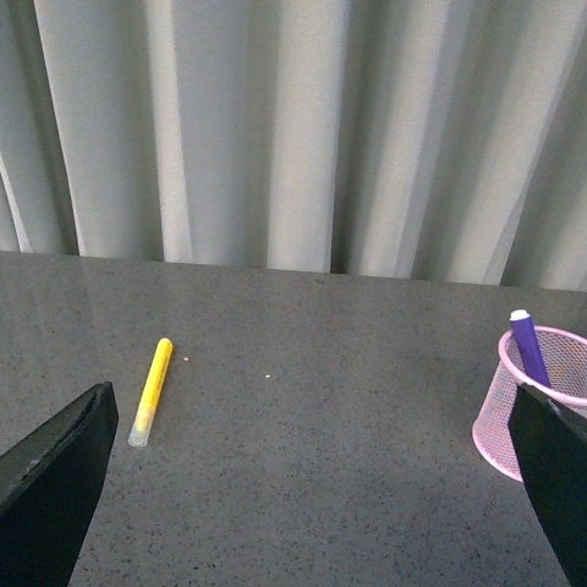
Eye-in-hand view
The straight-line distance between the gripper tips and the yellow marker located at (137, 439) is 333 mm.
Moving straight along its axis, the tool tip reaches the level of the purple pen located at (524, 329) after 237 mm.
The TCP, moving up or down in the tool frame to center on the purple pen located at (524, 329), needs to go 138 mm down.
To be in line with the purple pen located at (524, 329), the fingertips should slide 193 mm right.
